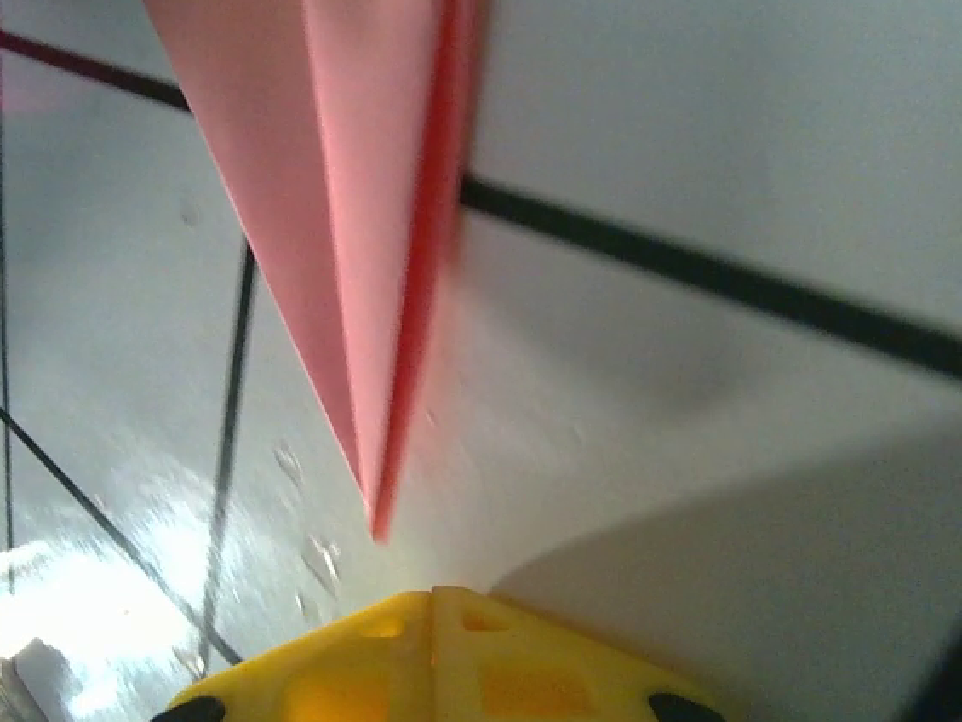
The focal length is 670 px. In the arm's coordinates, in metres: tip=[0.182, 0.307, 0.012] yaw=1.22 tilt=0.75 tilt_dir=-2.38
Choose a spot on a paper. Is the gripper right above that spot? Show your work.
Paper: pixel (324, 72)
Going straight down, the gripper lands at: (440, 621)
Offset right in the picture ~ -0.013 m
Offset up in the picture ~ 0.074 m
Picture right, in the arm's axes = (cos(yaw), sin(yaw)) = (cos(1.22), sin(1.22)) = (0.344, 0.939)
Picture up, in the arm's axes = (-sin(yaw), cos(yaw)) = (-0.939, 0.344)
Move = offset right * picture right + offset up * picture up = -0.013 * (0.344, 0.939) + 0.074 * (-0.939, 0.344) = (-0.074, 0.013) m
Target = tip + move = (0.182, 0.307) + (-0.074, 0.013) = (0.108, 0.320) m
Distance to move = sqrt((-0.074)**2 + 0.013**2) = 0.075 m
Lined up (within 0.02 m)? 0.075 >= 0.02, so no
